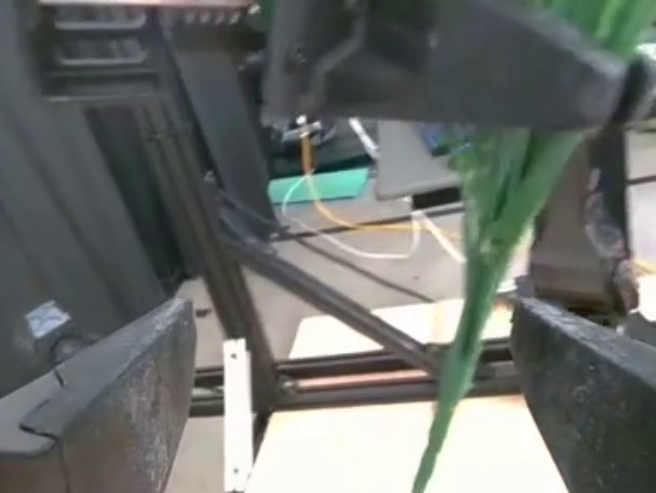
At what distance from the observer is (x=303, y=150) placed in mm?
3472

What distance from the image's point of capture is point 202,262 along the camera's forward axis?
57.3 cm

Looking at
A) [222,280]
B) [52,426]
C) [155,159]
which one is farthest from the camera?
[222,280]

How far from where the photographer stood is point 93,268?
7.808 feet

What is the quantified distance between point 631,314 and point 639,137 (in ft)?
9.43

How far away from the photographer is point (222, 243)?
0.56 metres

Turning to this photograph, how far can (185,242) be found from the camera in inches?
24.29

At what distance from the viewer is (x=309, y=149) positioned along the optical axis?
3467 millimetres

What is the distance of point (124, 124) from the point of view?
8.184 ft

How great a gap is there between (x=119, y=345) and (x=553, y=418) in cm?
7.0

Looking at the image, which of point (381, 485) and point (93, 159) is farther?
point (93, 159)

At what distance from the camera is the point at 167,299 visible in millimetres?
2753

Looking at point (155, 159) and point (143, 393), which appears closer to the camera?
point (143, 393)

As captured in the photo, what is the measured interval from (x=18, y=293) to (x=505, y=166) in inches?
26.74

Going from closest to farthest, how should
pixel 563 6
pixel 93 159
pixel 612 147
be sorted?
pixel 563 6, pixel 612 147, pixel 93 159

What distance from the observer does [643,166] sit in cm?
272.2

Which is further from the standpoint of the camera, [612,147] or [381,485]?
[612,147]

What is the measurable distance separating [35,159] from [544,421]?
2400 mm

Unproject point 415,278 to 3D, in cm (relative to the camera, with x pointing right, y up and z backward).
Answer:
(36.8, -13.1, -238.1)

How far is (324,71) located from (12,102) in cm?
233.6

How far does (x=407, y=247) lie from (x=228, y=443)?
2.12m

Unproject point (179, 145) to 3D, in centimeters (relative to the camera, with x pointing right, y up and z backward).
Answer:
(-14.0, 9.6, -51.9)

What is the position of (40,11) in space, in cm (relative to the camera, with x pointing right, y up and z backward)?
(-6.3, 5.1, -11.7)
